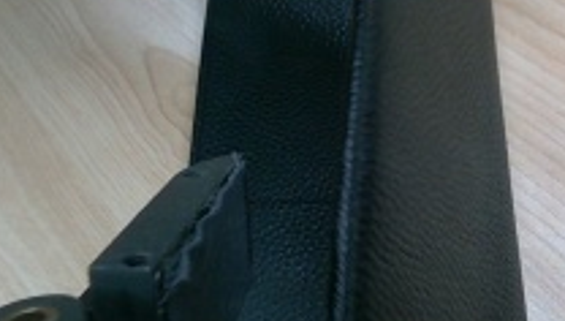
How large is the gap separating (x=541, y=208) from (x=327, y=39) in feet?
0.303

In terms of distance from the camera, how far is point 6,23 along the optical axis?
0.775 ft

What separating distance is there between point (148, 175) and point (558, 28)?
15.7 centimetres

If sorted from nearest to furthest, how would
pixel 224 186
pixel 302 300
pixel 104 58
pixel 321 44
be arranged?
pixel 224 186, pixel 302 300, pixel 321 44, pixel 104 58

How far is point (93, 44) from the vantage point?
0.748ft

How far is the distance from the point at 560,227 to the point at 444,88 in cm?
8.2

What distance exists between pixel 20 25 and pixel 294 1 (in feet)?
0.334

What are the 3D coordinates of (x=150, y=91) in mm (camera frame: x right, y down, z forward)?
(-44, -24, 217)

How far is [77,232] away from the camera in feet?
0.650

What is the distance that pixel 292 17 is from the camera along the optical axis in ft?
0.692

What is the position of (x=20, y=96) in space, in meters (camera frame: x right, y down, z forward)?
(-0.089, -0.022, 0.222)

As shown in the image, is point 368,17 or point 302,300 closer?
point 368,17

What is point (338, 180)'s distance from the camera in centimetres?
18.2

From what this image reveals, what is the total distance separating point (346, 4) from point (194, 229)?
14.8 centimetres

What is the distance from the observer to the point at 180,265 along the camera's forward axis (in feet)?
0.241

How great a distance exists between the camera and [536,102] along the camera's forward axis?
19.8 centimetres

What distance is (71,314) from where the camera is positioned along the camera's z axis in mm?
72

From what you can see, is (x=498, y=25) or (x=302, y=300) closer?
(x=302, y=300)

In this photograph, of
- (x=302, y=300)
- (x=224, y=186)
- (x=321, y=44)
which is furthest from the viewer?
(x=321, y=44)

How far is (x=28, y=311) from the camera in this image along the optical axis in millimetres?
73

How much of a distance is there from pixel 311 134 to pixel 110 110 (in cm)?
7.2

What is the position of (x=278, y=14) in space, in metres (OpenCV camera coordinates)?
(0.000, -0.052, 0.213)
